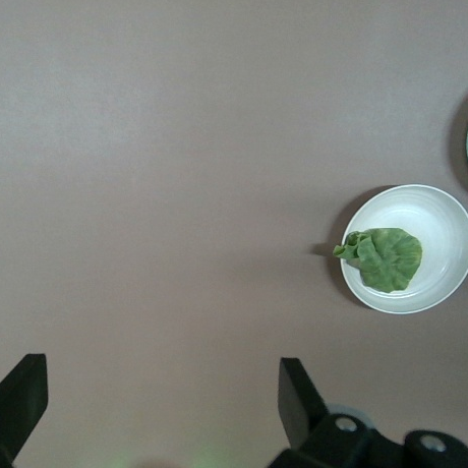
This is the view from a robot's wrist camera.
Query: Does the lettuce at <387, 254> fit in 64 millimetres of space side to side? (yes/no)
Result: No.
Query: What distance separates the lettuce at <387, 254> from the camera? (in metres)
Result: The depth is 0.584 metres.
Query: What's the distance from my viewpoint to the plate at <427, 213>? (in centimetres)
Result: Looks like 58.4 centimetres.
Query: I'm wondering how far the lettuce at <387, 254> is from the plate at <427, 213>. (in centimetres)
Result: I get 8.7 centimetres.
